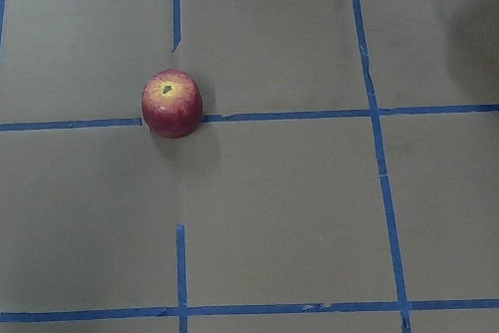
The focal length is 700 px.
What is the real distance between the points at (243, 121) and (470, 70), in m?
0.302
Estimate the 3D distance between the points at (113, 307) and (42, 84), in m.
0.308
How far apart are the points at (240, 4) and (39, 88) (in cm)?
29.4
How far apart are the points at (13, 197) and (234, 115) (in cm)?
29.4
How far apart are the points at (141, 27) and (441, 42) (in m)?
0.395
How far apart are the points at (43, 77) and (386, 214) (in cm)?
46.7
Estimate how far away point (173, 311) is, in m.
0.787
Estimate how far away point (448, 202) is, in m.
0.825
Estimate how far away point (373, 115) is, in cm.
87.2
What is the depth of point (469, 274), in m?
0.786
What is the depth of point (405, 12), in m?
0.936
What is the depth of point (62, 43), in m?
0.944
